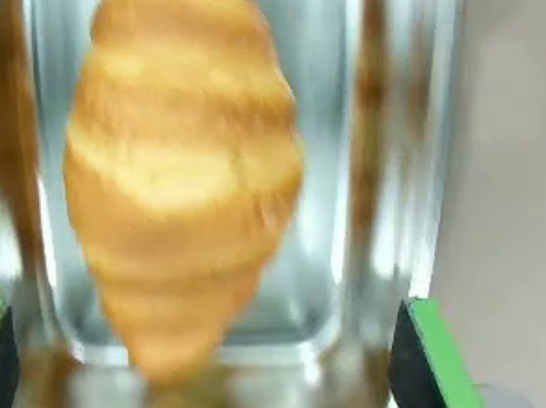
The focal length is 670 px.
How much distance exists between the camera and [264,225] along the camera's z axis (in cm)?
18.2

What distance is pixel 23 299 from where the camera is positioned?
0.205m

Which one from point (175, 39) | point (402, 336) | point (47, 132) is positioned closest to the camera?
point (402, 336)

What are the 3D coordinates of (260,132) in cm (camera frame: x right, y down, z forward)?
(-0.3, -1.8, 17.3)

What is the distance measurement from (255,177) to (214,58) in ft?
0.106

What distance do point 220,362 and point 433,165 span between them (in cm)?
11.9

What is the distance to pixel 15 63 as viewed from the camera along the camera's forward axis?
18.7 cm

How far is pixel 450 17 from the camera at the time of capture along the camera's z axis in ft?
0.489

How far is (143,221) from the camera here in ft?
0.555

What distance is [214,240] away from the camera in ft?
0.577

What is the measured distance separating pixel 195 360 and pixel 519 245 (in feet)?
0.410

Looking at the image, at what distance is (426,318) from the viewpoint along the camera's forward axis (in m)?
0.124

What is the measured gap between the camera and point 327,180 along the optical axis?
22.0 centimetres

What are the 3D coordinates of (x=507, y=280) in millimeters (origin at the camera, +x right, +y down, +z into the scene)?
(91, 31, 248)

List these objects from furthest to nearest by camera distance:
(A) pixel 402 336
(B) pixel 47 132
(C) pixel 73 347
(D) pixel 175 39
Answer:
(C) pixel 73 347, (B) pixel 47 132, (D) pixel 175 39, (A) pixel 402 336

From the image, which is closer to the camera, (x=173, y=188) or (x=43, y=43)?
(x=173, y=188)

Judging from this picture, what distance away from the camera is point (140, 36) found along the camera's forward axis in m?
0.159

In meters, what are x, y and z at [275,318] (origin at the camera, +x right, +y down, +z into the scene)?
(0.001, 0.041, 0.241)

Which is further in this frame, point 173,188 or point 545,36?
point 545,36

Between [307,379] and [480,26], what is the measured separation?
0.133 metres

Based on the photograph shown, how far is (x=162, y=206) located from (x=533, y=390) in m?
0.196

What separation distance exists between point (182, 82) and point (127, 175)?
2.7 cm
